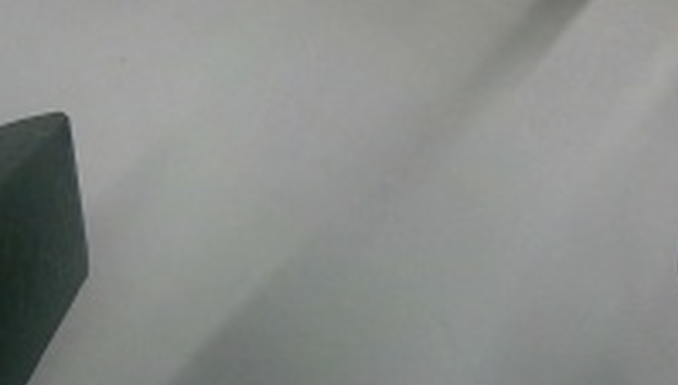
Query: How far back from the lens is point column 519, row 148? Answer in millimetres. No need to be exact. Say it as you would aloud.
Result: One hundred thirty-seven millimetres.
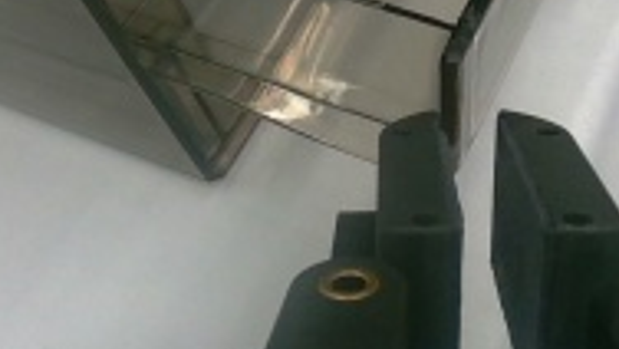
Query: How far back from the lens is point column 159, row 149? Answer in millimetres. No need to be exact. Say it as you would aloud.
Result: One hundred fifty-five millimetres.
